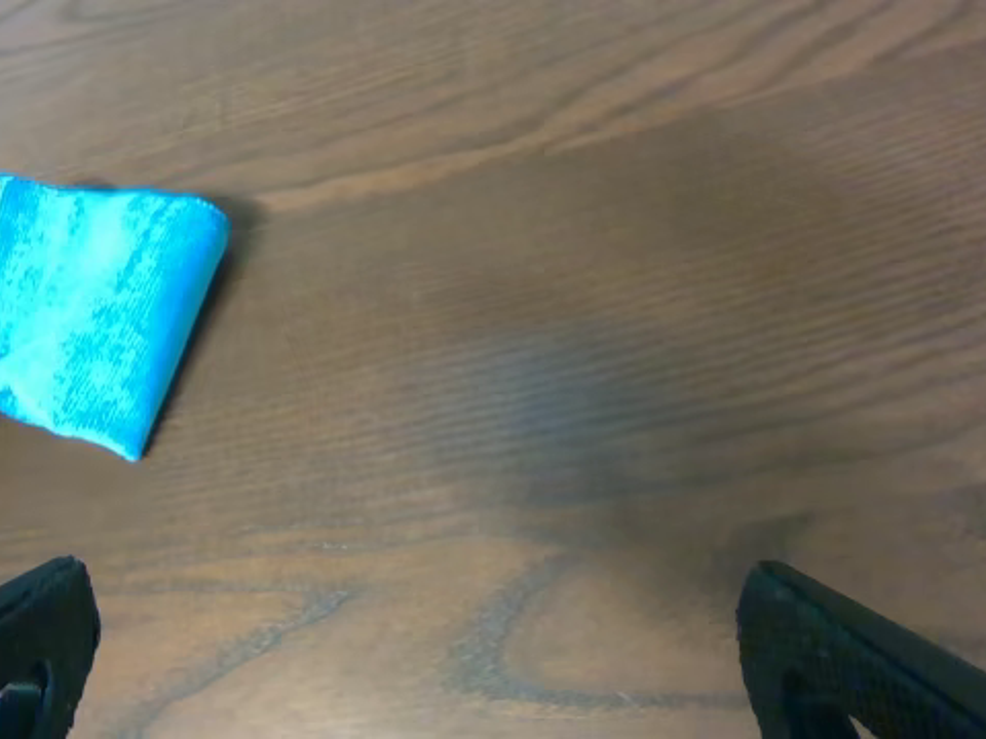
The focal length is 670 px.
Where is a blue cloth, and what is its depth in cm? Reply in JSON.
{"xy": [77, 267], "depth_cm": 31.4}
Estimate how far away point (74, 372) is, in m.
0.29
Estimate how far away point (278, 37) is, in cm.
39.5
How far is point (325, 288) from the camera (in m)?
0.31
